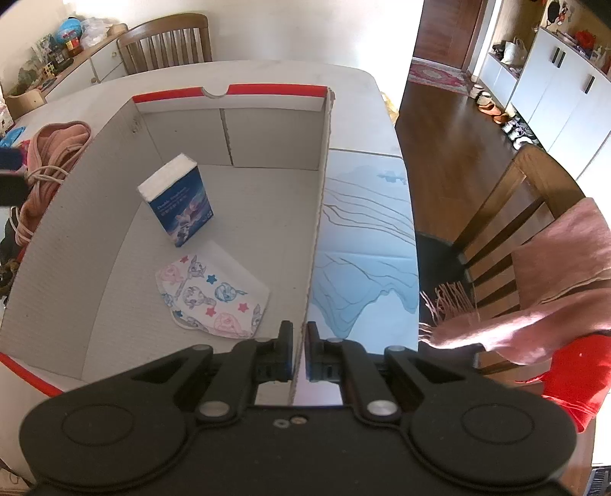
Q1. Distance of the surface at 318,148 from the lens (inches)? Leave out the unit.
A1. 10.8

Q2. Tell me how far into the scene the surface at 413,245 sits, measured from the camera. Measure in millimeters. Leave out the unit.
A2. 260

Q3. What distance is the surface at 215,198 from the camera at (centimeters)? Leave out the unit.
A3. 28.6

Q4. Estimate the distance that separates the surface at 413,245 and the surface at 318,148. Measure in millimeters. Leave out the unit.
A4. 136

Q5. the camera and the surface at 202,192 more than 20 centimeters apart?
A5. Yes.

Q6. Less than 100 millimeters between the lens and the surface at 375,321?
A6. No.

